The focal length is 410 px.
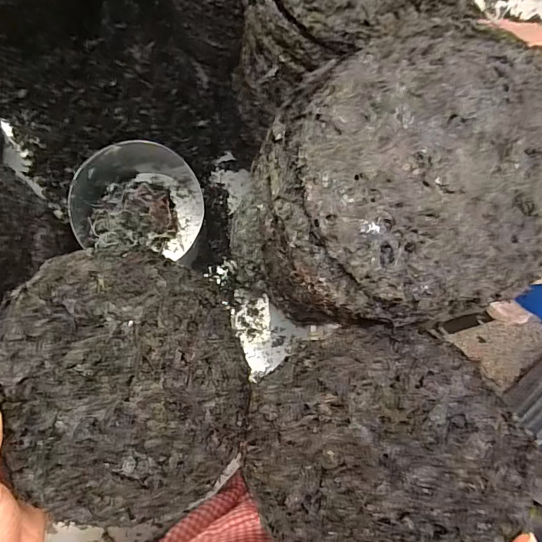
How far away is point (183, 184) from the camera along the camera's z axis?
684 mm

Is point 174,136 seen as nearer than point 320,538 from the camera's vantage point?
No

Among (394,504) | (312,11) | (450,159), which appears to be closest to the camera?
(394,504)

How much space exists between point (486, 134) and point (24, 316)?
1.121ft

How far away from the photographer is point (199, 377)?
32.1 cm

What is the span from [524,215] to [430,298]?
0.290ft

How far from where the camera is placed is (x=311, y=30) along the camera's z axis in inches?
15.88

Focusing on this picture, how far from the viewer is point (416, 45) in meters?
0.32

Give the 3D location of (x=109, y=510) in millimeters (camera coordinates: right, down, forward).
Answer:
(-112, 166, 256)

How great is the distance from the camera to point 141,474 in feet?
0.90

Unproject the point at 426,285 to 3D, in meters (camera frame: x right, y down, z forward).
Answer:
(0.104, 0.014, 0.292)

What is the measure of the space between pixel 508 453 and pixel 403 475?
2.76 inches

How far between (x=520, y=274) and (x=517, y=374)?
1443 mm

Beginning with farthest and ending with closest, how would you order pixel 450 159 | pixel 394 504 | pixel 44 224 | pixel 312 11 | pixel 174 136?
1. pixel 174 136
2. pixel 44 224
3. pixel 312 11
4. pixel 450 159
5. pixel 394 504

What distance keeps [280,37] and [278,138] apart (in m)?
0.17

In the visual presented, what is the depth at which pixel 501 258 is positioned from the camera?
30.0cm

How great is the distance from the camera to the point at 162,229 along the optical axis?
0.64m

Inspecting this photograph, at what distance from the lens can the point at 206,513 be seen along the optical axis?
0.53 meters

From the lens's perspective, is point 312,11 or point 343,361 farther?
point 312,11

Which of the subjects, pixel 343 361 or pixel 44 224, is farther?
pixel 44 224

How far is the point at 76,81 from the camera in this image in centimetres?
68.6

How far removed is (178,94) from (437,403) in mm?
600

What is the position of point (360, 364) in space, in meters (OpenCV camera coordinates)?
(0.066, 0.074, 0.314)
